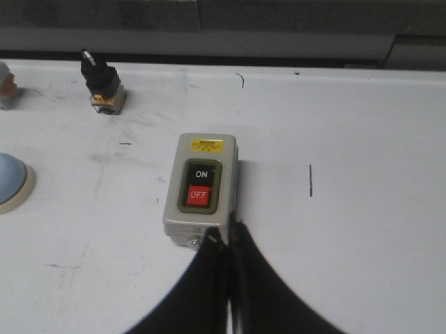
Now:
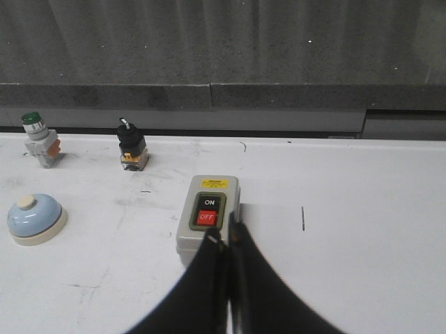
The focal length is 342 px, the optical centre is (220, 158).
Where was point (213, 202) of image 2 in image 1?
[206, 174]
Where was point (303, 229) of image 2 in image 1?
[310, 195]
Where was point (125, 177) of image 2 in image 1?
[99, 123]
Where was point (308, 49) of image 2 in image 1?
out of view
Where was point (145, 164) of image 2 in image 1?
[122, 105]
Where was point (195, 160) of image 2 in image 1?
[183, 99]
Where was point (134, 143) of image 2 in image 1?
[105, 83]
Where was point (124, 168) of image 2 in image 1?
[97, 111]
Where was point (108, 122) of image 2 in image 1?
[71, 44]
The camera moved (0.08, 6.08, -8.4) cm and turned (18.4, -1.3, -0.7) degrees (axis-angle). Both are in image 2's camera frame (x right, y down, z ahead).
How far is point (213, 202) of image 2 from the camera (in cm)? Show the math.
Match in image 1: (206, 174)
Lens distortion: small
Without the rotation = (206, 174) rotated by (-18.4, 1.3, 0.7) degrees = (212, 290)
Shift in y = 290 - 202 = 88 px
Pixels from centre = 290 - 158 = 132 px
Depth = (focal length * move down - pixels from centre * move ahead) / shift = (342 * 6.08 - 132 * (-8.4)) / 88 = (2079.36 - (-1108.8)) / 88 = 3188.16 / 88 = 36.2 cm
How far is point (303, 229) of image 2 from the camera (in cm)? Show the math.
Match in image 1: (310, 195)
Lens distortion: small
Without the rotation = (310, 195) rotated by (-18.4, 1.3, 0.7) degrees = (326, 316)
Shift in y = 316 - 229 = 87 px
Pixels from centre = 316 - 158 = 158 px
Depth = (focal length * move down - pixels from centre * move ahead) / shift = (342 * 6.08 - 158 * (-8.4)) / 87 = (2079.36 - (-1327.2)) / 87 = 3406.56 / 87 = 39.2 cm
